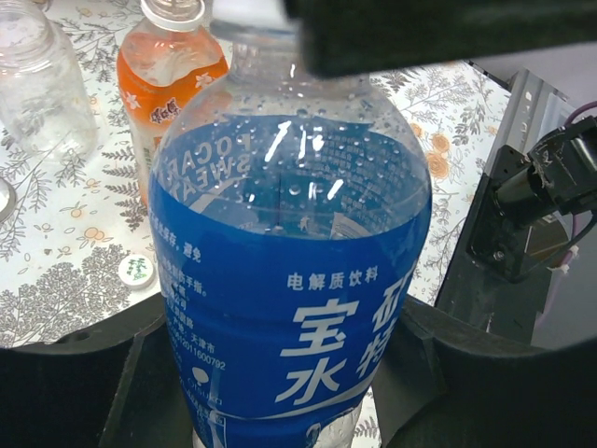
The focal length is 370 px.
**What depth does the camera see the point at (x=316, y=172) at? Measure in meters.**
0.066 meters

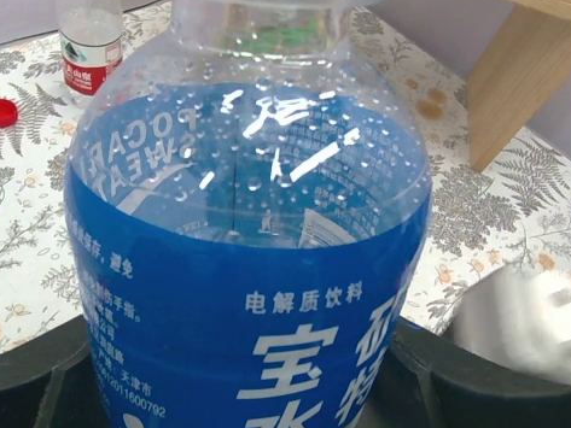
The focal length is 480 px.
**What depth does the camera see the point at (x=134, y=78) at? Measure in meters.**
0.072 meters

